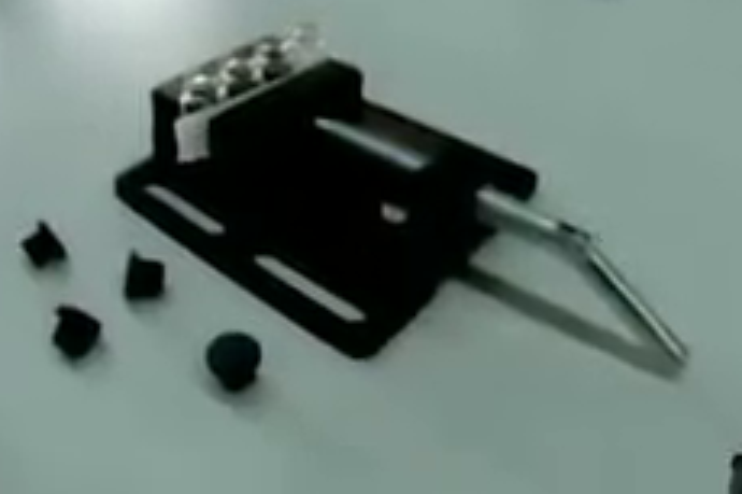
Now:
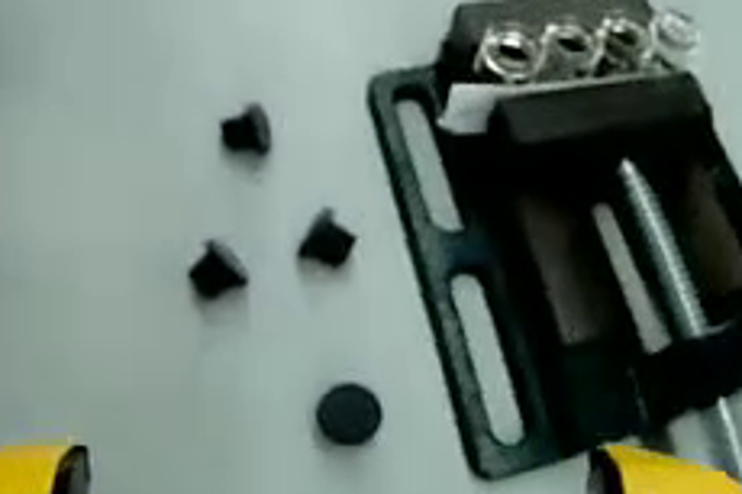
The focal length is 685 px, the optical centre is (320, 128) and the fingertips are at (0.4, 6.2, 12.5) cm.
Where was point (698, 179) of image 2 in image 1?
[371, 115]
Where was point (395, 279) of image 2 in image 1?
[205, 279]
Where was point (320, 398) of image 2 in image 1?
[206, 358]
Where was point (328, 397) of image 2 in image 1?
[212, 351]
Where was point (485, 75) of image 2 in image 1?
[193, 107]
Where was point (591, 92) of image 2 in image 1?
[269, 92]
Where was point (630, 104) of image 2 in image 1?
[298, 85]
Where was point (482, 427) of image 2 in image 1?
[335, 325]
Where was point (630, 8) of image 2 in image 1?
[267, 42]
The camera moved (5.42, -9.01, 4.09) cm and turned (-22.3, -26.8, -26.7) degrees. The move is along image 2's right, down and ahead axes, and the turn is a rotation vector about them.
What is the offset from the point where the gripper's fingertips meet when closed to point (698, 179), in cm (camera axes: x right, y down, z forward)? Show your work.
In image 1: (371, 115)
Lens distortion: significant, but it mostly cancels in the depth
With the camera's turn undone = (371, 115) rotated by (22.3, 26.8, 26.7) degrees = (819, -68)
Shift in y = -68 - 179 = -247 px
Pixels from centre = -68 - 128 = -196 px
Depth = (focal length * move down - pixels from centre * move ahead) / shift = (685 * (-9.01) - (-196) * 4.09) / (-247) = (-6171.85 - (-801.64)) / (-247) = -5370.21 / (-247) = 21.7 cm
Right of the camera: about 13.4 cm
Down from the camera: about 1.8 cm
Offset = (right, down, depth) - fingertips = (13.4, 1.8, 21.7) - (0.4, 6.2, 12.5) = (13.0, -4.4, 9.2) cm
Would the fingertips close on that exact spot? no
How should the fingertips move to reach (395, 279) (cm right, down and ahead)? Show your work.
In image 1: (205, 279)
Lens distortion: small
With the camera's turn undone = (205, 279) rotated by (22.3, 26.8, 26.7) degrees = (531, 22)
Shift in y = 22 - 279 = -257 px
Pixels from centre = 22 - 128 = -106 px
Depth = (focal length * move down - pixels from centre * move ahead) / shift = (685 * (-9.01) - (-106) * 4.09) / (-257) = (-6171.85 - (-433.54)) / (-257) = -5738.31 / (-257) = 22.3 cm
Right of the camera = (x - centre x) * depth / focal length = (395 - 320) * 22.3 / 685 = 2.4 cm
Down from the camera = (y - centre y) * depth / focal length = (279 - 128) * 22.3 / 685 = 4.9 cm
Offset = (right, down, depth) - fingertips = (2.4, 4.9, 22.3) - (0.4, 6.2, 12.5) = (2.0, -1.3, 9.8) cm
Would the fingertips close on that exact spot? no
